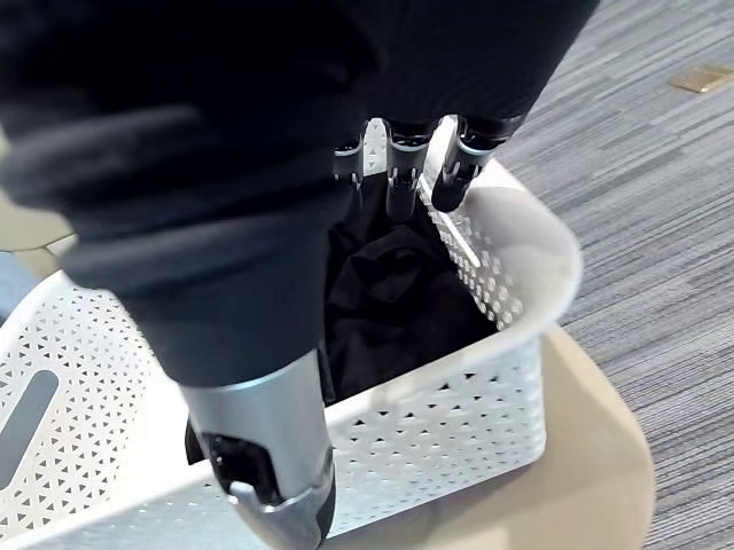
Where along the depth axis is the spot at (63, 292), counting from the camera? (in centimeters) Its depth is about 31.2 centimeters.
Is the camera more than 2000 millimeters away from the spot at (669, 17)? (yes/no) No.
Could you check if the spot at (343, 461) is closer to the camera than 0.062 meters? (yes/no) No.
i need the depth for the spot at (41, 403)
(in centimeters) Approximately 26.7 centimeters.
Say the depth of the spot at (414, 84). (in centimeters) It's about 6.9 centimeters away.
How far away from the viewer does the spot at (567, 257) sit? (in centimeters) 12.3 centimeters, roughly.
